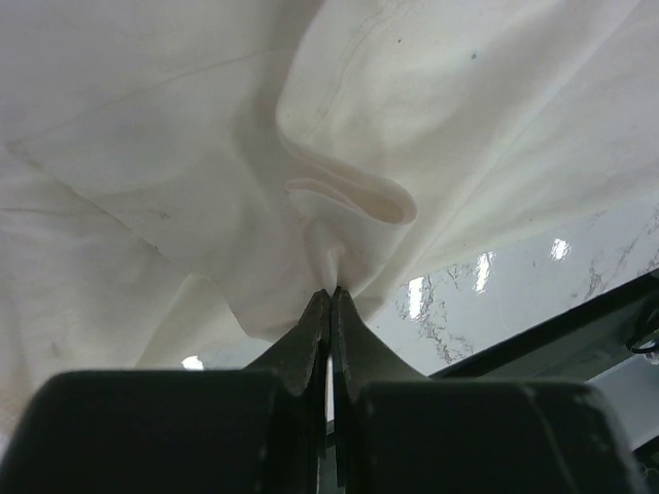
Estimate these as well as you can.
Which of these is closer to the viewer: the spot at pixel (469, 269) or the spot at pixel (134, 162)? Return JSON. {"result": "spot at pixel (134, 162)"}
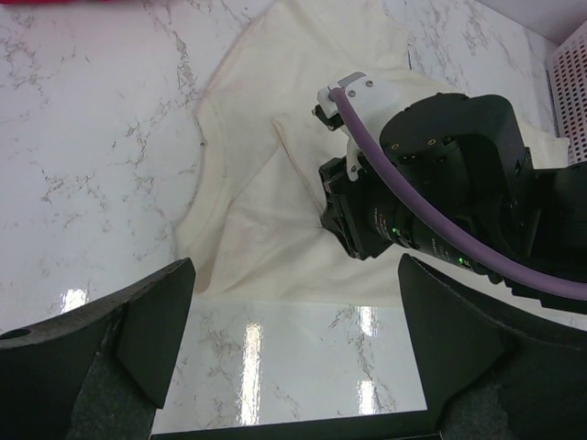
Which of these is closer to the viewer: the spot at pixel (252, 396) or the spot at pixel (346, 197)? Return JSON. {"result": "spot at pixel (346, 197)"}
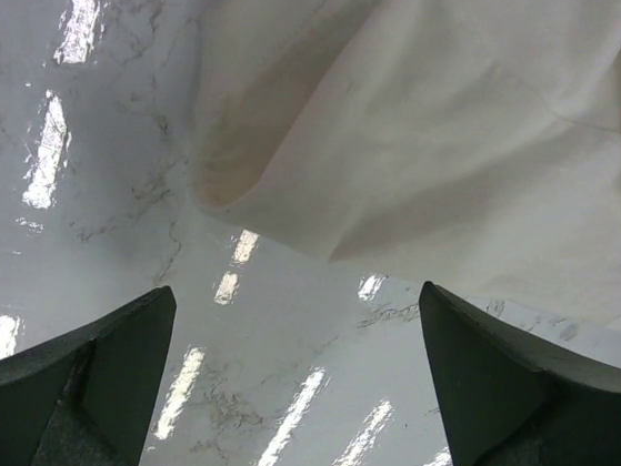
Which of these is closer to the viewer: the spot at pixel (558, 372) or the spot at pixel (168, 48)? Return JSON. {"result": "spot at pixel (558, 372)"}
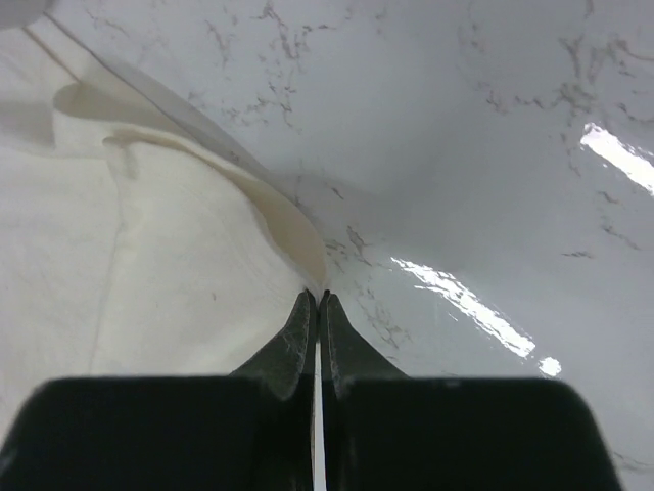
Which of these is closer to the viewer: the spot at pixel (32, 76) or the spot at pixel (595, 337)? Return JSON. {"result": "spot at pixel (595, 337)"}
